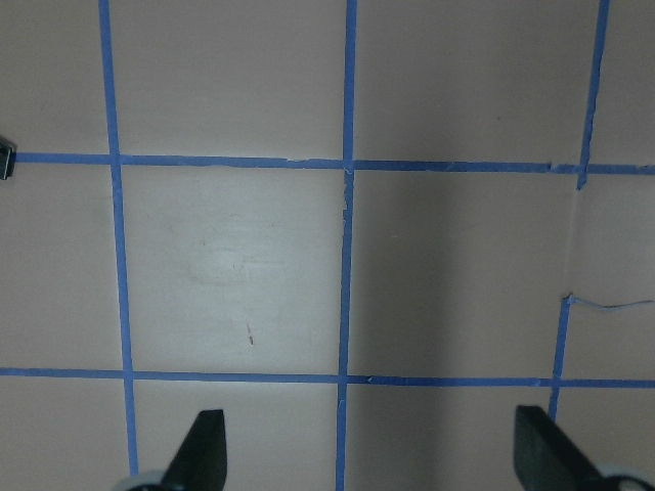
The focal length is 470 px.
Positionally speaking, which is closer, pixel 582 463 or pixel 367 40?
pixel 582 463

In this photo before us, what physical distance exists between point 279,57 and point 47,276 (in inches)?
13.33

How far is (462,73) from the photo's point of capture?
472 mm

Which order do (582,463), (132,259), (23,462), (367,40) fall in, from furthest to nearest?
1. (23,462)
2. (132,259)
3. (367,40)
4. (582,463)

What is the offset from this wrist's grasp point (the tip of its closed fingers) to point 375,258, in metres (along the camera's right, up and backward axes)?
(0.036, 0.046, -0.348)

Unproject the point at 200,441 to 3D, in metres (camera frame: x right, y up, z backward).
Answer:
(-0.034, -0.051, -0.124)

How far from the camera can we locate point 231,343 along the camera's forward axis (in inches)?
20.76

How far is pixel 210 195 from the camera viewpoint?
49.5 centimetres

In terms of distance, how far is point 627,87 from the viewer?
47.5cm

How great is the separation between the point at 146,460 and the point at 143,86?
0.42 meters

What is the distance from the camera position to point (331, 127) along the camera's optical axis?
48.1 centimetres

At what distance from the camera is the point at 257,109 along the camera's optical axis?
47.8 centimetres

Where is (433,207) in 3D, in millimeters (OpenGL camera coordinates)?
(108, 42, -498)

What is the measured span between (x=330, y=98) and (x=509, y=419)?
411 millimetres

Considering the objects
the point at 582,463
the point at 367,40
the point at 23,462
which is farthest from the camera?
the point at 23,462

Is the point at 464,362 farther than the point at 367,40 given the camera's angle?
Yes

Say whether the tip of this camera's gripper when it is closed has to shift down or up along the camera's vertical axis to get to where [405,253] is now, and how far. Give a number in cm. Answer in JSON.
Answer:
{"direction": "up", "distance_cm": 5.1}

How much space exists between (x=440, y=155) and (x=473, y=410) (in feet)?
0.96

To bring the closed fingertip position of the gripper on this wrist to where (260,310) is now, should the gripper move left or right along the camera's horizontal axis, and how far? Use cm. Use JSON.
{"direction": "left", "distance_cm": 8.9}

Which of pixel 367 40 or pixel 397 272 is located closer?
pixel 367 40

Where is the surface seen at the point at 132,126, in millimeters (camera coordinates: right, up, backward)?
(-200, 123, -480)

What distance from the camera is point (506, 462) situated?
55.7cm

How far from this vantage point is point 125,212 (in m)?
0.50

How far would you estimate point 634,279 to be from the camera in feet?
1.69

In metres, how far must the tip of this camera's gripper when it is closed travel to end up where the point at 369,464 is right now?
0.45

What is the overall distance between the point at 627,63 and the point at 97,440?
0.70 m

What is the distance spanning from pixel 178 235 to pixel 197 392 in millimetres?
181
